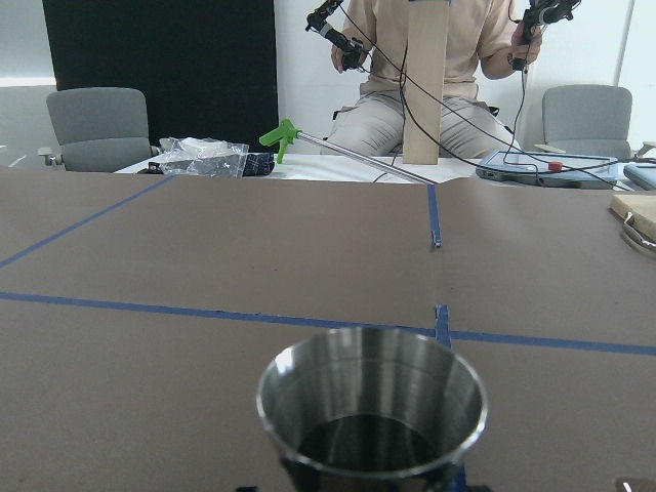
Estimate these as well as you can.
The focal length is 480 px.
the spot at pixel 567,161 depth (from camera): 115.5 cm
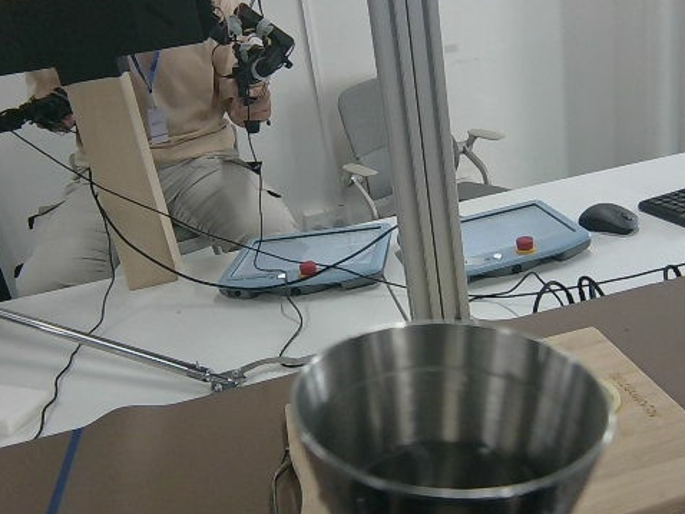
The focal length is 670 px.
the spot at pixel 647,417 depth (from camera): 54.7 cm
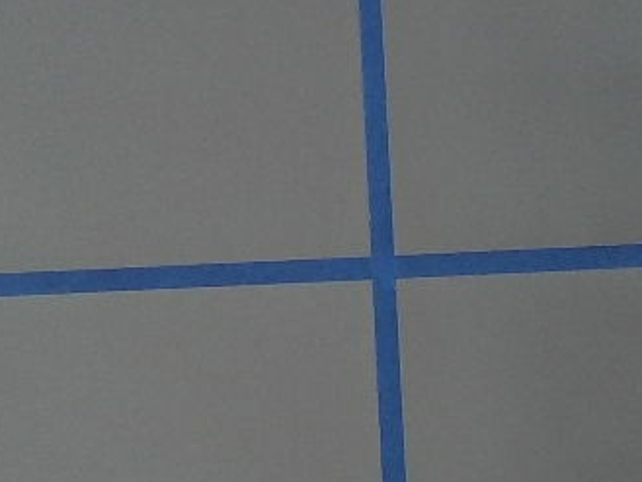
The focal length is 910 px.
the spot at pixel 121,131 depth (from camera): 45.1 cm
